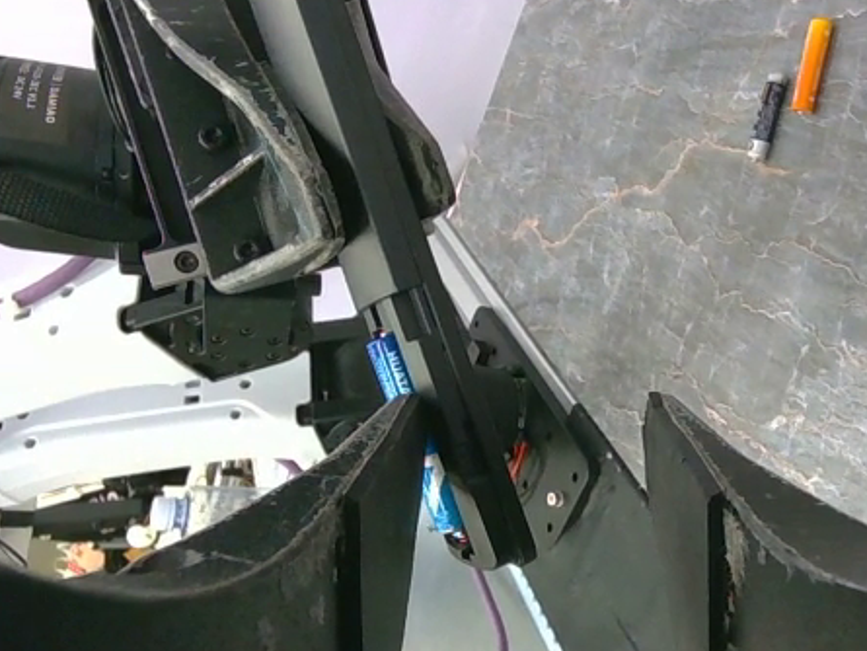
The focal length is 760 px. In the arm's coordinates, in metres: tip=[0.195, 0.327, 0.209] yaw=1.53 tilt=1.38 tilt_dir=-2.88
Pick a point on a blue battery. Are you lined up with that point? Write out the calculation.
Blue battery: at (384, 351)
Going straight down, the gripper lands at: (532, 408)
Error right in the picture ≈ -0.018 m
Error up in the picture ≈ 0.012 m
Picture right, in the arm's axes = (cos(yaw), sin(yaw)) = (cos(1.53), sin(1.53)) = (0.041, 0.999)
Picture up, in the arm's axes = (-sin(yaw), cos(yaw)) = (-0.999, 0.041)
Move = error right * picture right + error up * picture up = -0.018 * (0.041, 0.999) + 0.012 * (-0.999, 0.041) = (-0.013, -0.017) m
Target = tip + move = (0.195, 0.327) + (-0.013, -0.017) = (0.182, 0.310) m
Distance to move = sqrt((-0.013)^2 + (-0.017)^2) = 0.021 m
Lined up (within 0.02 m)? 0.021 >= 0.02, so no
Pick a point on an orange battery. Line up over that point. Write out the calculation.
Orange battery: at (809, 78)
Going straight down, the gripper lands at: (532, 408)
Error right in the picture ≈ -0.057 m (measured in the arm's xy plane; from this camera angle, the point appears right of the landing spot)
Error up in the picture ≈ 0.186 m
Picture right, in the arm's axes = (cos(yaw), sin(yaw)) = (cos(1.53), sin(1.53)) = (0.041, 0.999)
Picture up, in the arm's axes = (-sin(yaw), cos(yaw)) = (-0.999, 0.041)
Move = error right * picture right + error up * picture up = -0.057 * (0.041, 0.999) + 0.186 * (-0.999, 0.041) = (-0.188, -0.049) m
Target = tip + move = (0.195, 0.327) + (-0.188, -0.049) = (0.007, 0.278) m
Distance to move = sqrt((-0.188)^2 + (-0.049)^2) = 0.194 m
Lined up before the move (within 0.02 m)? 0.194 >= 0.02, so no
